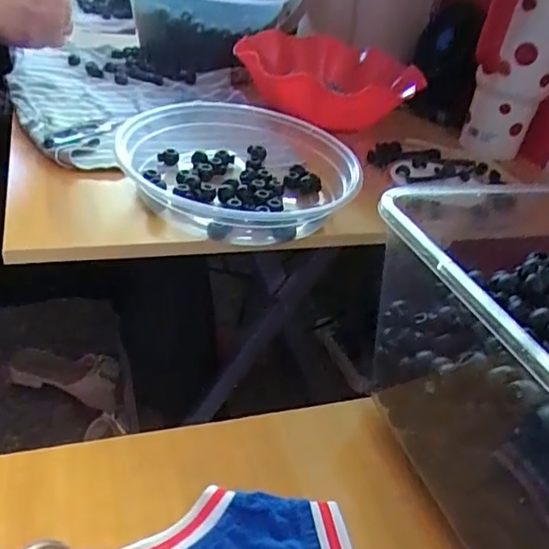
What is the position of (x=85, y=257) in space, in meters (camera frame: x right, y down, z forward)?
(-0.138, -0.012, 0.409)

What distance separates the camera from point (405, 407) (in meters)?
0.335

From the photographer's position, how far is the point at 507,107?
30.41 inches

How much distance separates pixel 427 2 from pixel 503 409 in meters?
0.998

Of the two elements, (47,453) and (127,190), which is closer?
(47,453)

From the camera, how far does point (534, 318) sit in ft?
0.976

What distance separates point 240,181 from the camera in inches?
19.93

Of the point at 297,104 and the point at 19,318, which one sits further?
the point at 19,318

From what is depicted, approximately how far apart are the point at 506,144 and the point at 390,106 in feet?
0.578

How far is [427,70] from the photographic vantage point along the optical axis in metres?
0.943

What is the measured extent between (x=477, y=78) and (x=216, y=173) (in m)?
0.477

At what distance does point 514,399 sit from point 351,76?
85.4 centimetres

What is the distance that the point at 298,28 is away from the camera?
3.486 ft

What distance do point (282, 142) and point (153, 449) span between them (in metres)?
0.385

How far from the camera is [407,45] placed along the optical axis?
1.089 metres

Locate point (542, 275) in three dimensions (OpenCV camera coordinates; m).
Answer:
(0.167, 0.001, 0.348)

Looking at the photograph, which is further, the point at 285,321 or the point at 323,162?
the point at 285,321

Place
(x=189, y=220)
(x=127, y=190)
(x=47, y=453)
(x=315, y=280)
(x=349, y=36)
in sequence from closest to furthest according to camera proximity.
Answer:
1. (x=47, y=453)
2. (x=189, y=220)
3. (x=127, y=190)
4. (x=315, y=280)
5. (x=349, y=36)

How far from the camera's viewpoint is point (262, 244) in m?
0.459

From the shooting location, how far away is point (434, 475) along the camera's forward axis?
316 millimetres

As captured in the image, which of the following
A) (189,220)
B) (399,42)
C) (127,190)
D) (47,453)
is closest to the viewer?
(47,453)

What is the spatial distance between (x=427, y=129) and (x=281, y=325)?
0.393 m

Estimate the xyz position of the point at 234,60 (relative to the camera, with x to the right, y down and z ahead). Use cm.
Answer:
(-5.6, -30.3, 79.5)
